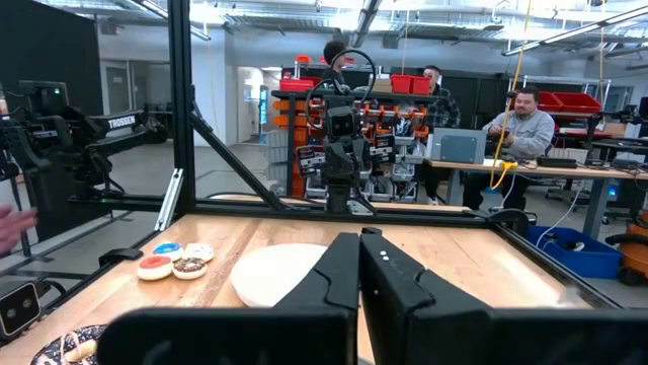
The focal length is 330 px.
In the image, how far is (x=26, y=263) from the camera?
205.6 centimetres

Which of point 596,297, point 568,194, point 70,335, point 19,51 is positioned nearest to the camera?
point 70,335

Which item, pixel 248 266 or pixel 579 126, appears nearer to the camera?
pixel 248 266

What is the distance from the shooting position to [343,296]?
6.2 centimetres

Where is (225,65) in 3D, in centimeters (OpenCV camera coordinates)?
(-149.0, -175.7, 485.6)

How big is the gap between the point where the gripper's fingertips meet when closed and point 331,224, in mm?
646

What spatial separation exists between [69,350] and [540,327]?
398mm

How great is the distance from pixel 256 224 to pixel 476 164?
1906mm

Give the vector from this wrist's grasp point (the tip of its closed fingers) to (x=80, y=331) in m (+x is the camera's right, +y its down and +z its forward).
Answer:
(-0.261, 0.131, 0.223)

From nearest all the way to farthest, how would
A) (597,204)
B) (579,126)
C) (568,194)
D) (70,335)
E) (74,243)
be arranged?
(70,335) < (74,243) < (597,204) < (579,126) < (568,194)

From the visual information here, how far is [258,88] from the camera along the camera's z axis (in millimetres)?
4964

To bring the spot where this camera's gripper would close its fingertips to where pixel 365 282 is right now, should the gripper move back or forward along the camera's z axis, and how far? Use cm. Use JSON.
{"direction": "back", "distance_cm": 2.2}

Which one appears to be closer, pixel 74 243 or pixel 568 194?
pixel 74 243

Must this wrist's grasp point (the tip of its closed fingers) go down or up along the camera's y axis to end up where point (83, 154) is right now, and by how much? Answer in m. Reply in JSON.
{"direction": "up", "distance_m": 0.088}

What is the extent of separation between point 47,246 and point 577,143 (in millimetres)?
4322

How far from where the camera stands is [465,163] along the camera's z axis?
88.44 inches

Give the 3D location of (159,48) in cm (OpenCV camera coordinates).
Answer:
(-238.9, -195.0, 468.7)

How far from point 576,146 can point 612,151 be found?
43.9 centimetres

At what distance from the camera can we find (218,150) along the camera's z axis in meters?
0.744

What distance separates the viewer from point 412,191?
92.32 inches

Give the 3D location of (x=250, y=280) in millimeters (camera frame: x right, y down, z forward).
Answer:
(-109, 138, 474)

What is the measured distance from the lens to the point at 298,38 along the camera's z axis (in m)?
4.881

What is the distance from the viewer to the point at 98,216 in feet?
9.091

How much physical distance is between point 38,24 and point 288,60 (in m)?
3.210

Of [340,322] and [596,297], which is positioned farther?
[596,297]

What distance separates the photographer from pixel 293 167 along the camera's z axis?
2.640 metres

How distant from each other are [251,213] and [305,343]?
760mm
